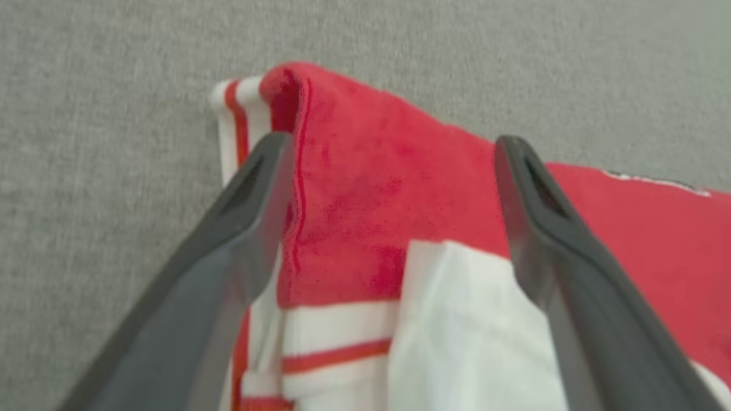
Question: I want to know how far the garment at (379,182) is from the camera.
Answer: Close to 0.130 m.

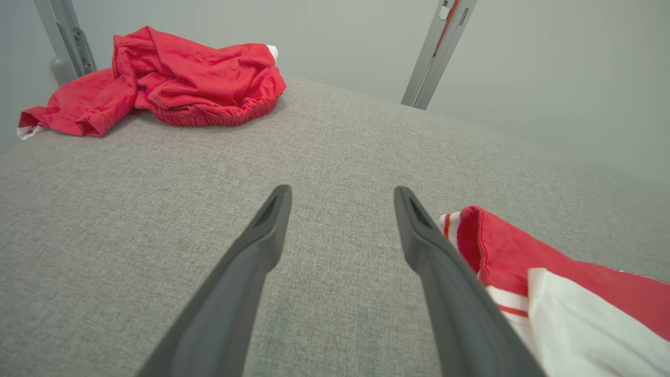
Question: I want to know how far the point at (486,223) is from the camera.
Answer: Close to 0.169 m.

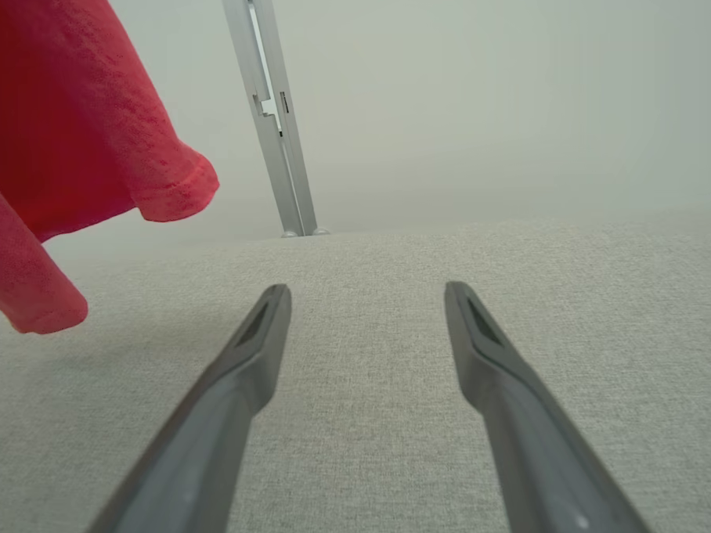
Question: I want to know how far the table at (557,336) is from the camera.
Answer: Close to 0.258 m.

